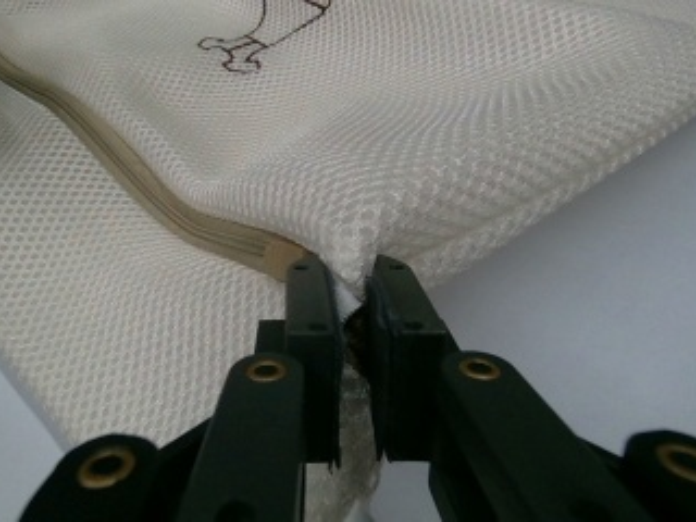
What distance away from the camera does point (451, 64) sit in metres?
0.228

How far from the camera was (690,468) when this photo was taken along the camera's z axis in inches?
2.22

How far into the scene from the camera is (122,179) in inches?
7.92

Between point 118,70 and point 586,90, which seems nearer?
point 586,90

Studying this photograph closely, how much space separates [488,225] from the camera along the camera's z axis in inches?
6.03

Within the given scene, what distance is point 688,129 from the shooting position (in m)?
0.229

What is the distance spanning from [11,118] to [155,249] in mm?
120

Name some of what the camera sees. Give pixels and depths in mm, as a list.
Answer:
- zipper [118,164]: 204 mm

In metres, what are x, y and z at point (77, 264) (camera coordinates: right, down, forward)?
(-0.106, 0.001, 0.176)

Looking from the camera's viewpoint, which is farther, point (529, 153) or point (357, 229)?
point (529, 153)

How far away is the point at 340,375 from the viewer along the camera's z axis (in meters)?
0.079

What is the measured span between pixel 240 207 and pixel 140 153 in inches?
2.84

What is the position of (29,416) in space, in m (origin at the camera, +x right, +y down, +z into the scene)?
(-0.104, 0.051, 0.145)

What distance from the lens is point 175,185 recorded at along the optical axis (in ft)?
0.626

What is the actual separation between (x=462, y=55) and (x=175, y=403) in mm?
198

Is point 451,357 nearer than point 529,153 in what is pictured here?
Yes

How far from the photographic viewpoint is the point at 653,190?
0.681 ft

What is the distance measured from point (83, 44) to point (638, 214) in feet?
0.953
